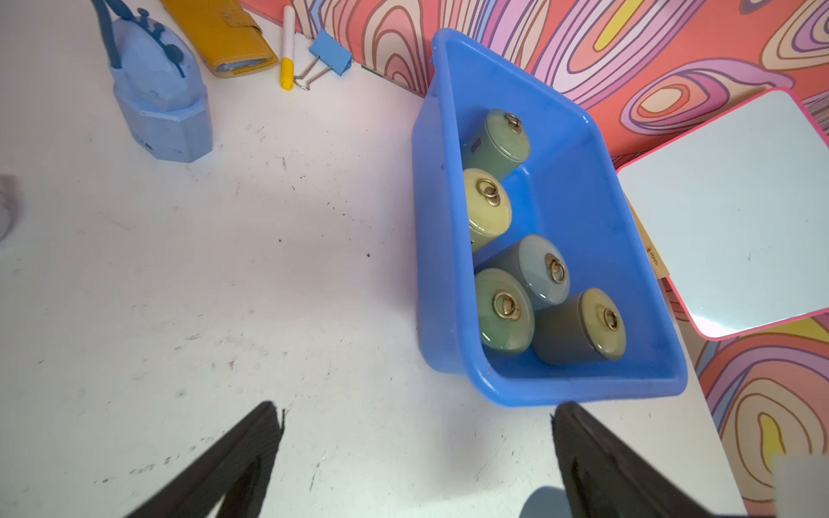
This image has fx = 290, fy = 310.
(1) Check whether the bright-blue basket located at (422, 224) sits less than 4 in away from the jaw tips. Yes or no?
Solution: no
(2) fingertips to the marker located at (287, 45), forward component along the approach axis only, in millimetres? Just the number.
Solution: 383
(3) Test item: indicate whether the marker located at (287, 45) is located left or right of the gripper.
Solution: left
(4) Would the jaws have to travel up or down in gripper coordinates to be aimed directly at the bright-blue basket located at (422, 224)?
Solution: down
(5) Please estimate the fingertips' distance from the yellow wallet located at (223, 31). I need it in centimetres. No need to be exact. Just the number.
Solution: 42
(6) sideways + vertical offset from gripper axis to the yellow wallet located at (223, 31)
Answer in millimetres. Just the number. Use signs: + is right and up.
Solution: -214, 150
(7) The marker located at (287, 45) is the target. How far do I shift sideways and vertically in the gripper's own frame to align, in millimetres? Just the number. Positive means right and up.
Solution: -165, 144
